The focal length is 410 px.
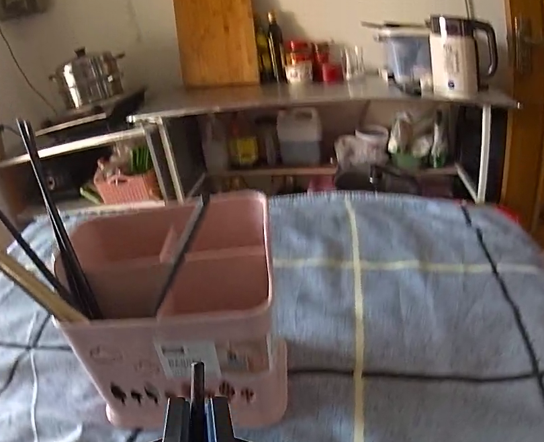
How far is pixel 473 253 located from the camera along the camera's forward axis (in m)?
0.444

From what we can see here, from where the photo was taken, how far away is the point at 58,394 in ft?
1.017

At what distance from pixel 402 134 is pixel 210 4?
845 millimetres

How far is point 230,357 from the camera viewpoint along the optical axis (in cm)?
24.9

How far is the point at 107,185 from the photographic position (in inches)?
53.81

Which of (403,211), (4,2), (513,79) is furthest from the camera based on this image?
(4,2)

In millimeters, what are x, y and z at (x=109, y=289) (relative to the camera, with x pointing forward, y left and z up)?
(274, 114, -47)

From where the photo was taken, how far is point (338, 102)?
1.159 m

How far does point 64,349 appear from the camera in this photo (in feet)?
1.187

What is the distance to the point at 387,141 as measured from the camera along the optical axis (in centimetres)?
150.0

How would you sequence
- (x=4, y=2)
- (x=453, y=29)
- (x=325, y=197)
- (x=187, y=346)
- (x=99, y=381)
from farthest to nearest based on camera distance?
(x=4, y=2) → (x=453, y=29) → (x=325, y=197) → (x=99, y=381) → (x=187, y=346)

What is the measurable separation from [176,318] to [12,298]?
0.362 metres

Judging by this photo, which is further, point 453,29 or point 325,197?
point 453,29

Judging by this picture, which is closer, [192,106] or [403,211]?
[403,211]

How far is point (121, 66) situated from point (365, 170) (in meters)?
1.073

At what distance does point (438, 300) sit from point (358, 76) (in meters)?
1.247

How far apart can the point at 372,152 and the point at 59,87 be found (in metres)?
1.173

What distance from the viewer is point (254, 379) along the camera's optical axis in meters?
0.261

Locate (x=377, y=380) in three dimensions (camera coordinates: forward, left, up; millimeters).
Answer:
(302, -87, -120)

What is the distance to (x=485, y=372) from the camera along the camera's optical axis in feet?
0.966

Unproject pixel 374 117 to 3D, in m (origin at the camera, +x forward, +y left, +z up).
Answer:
(1.575, -0.411, 0.418)

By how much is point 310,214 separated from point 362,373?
0.879 ft

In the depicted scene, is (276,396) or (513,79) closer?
(276,396)
